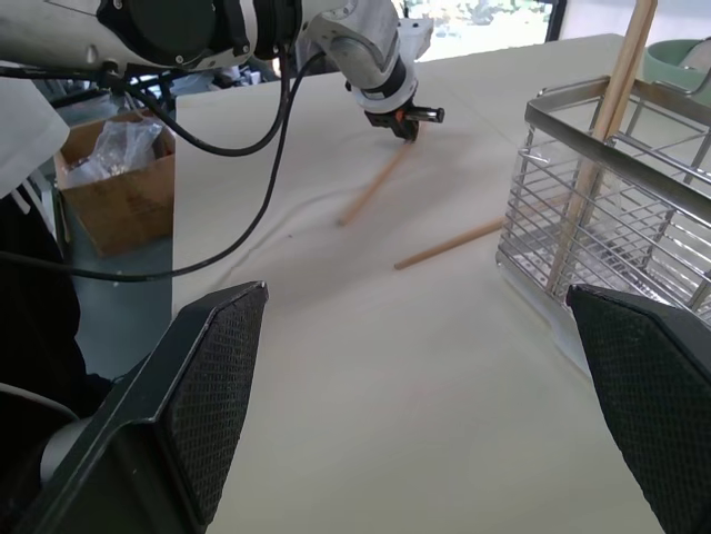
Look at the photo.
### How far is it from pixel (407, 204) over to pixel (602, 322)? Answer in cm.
34.9 cm

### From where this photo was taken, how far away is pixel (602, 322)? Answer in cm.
8.7 cm

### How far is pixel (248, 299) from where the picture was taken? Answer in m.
0.090 m

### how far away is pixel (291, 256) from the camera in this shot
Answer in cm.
38.0 cm

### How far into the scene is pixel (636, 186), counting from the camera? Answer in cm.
20.8 cm

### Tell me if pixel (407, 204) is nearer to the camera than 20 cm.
No

